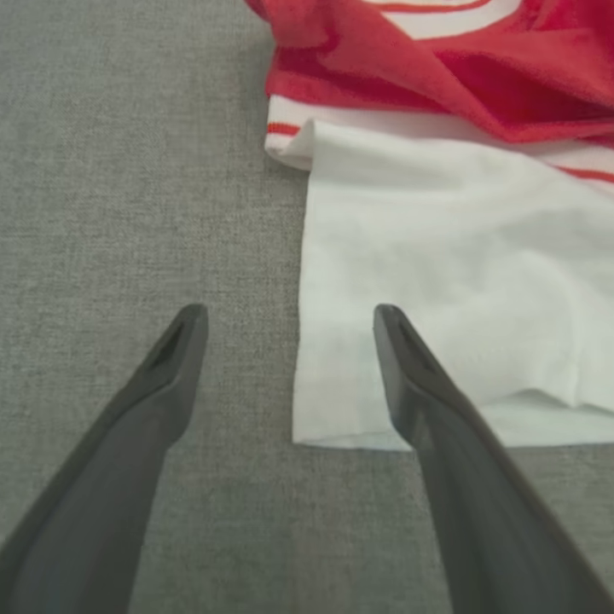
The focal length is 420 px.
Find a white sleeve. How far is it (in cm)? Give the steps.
Location: (518, 281)
Edge pixels: (517, 446), (530, 158)
Size in pixels = √((530 − 517)² + (446 − 158)²) = 288 px
True size ≈ 8.0 cm
Depth = focal length × true size / size in pixels = 420 × 8.0 / 288 = 11.7 cm
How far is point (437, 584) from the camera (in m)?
0.102
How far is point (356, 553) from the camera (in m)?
0.103
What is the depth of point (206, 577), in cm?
10.2
